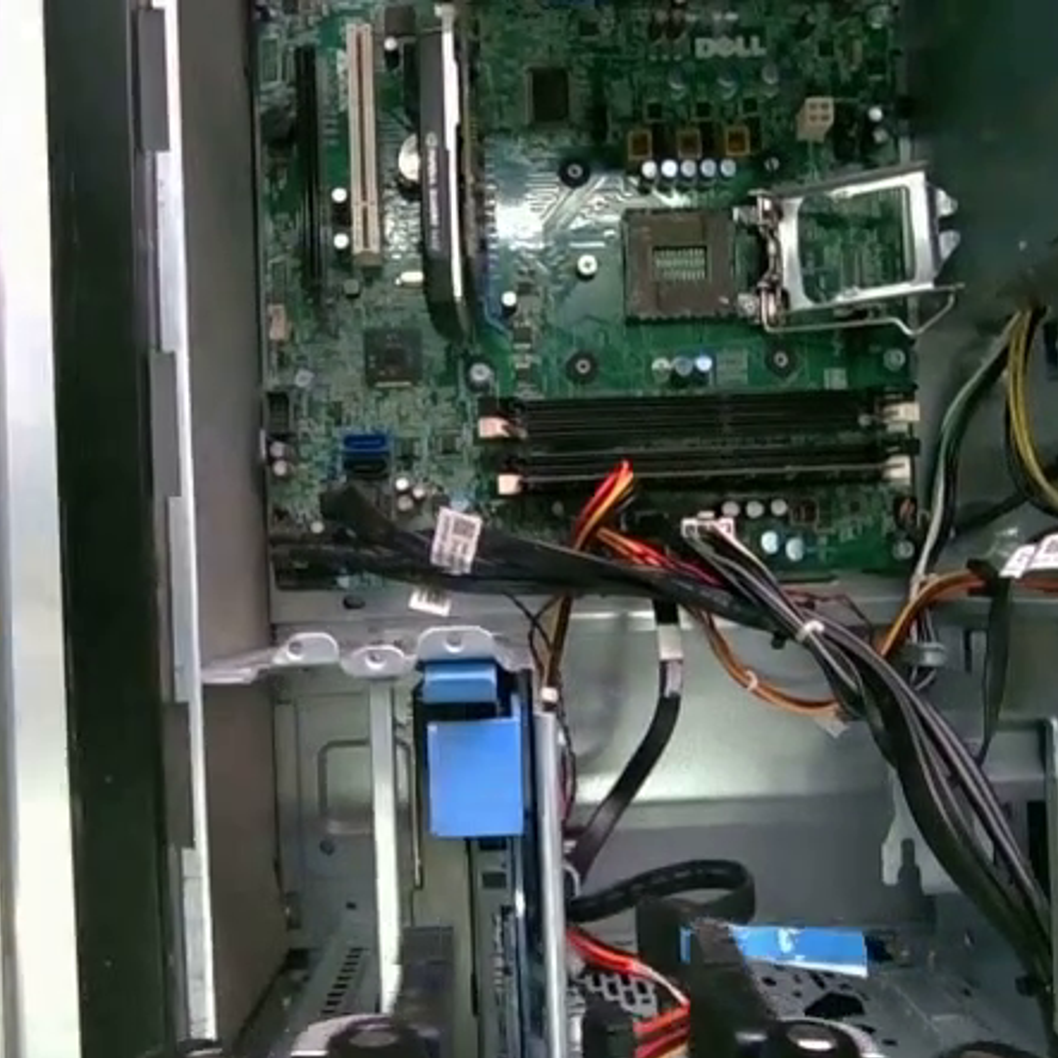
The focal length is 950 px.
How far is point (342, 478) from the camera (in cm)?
35.5
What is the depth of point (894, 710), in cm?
27.9
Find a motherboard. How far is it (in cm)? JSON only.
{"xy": [574, 237], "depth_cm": 35.7}
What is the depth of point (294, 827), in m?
0.369
